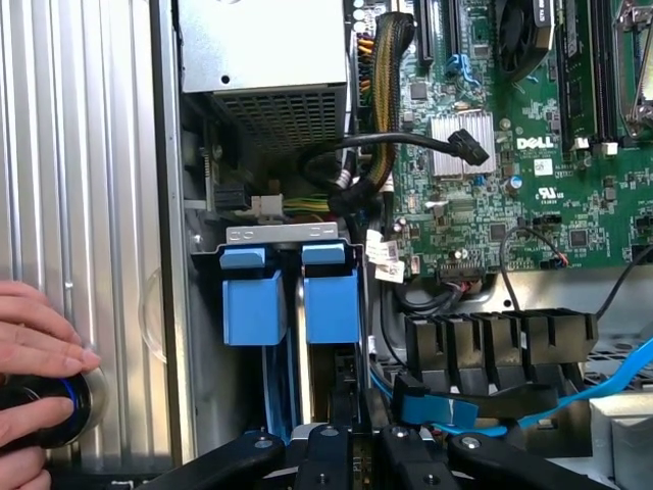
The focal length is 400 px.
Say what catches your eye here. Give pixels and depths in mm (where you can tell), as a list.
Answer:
- green printed circuit motherboard (531, 153): 293 mm
- small silver finned heatsink (443, 161)
- power-supply box (263, 45): 150 mm
- disk (332, 302): 159 mm

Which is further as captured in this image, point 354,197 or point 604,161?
point 604,161

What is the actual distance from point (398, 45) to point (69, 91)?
275mm

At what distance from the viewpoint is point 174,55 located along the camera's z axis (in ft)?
0.49

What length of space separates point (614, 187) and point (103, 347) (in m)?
0.41

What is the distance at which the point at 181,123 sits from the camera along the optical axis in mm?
153

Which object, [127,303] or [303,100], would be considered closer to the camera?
[303,100]

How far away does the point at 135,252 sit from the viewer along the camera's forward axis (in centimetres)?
32.6

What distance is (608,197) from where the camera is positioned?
28.9 cm

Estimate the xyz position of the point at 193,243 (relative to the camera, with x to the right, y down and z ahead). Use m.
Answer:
(-0.054, -0.003, 0.164)

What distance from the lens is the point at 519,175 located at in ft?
0.96

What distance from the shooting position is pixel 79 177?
0.33 metres

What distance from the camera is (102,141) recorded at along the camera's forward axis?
328 millimetres

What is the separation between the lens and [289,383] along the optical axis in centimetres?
18.0

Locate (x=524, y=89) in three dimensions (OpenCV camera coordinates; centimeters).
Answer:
(14.7, -11.8, 29.4)

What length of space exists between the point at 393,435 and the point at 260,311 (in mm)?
73

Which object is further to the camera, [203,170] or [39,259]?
[39,259]

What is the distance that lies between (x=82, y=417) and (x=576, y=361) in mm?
337
